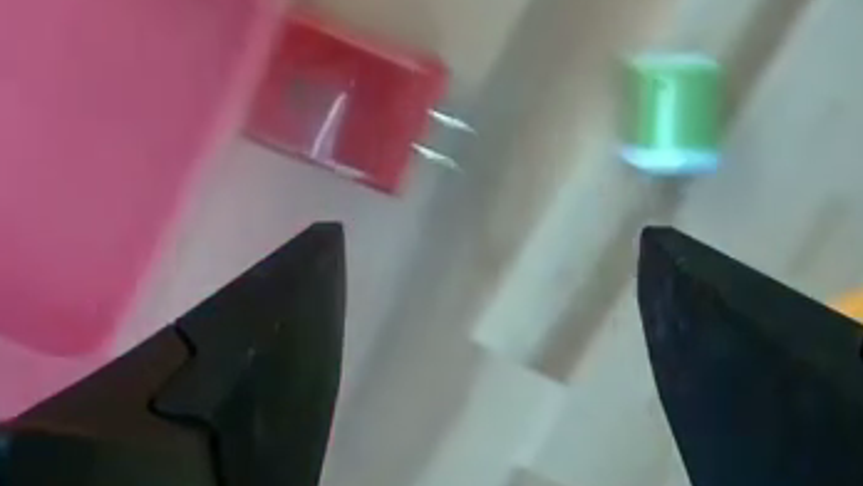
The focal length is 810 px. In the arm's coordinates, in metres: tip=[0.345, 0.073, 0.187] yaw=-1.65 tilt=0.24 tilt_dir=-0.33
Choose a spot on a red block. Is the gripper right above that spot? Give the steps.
Red block: pixel (343, 107)
Where the gripper would land: (424, 140)
Offset right in the image ≈ -0.026 m
Offset up in the image ≈ 0.011 m
Image right, in the arm's axes = (cos(yaw), sin(yaw)) = (cos(-1.65), sin(-1.65)) = (-0.079, -0.997)
Image up, in the arm's axes = (-sin(yaw), cos(yaw)) = (0.997, -0.079)
Move = offset right * image right + offset up * image up = -0.026 * (-0.079, -0.997) + 0.011 * (0.997, -0.079) = (0.013, 0.025) m
New position = tip + move = (0.345, 0.073) + (0.013, 0.025) = (0.358, 0.098) m
Length of the move = sqrt(0.013^2 + 0.025^2) = 0.028 m
Lined up (within 0.02 m)? 0.028 >= 0.02, so no
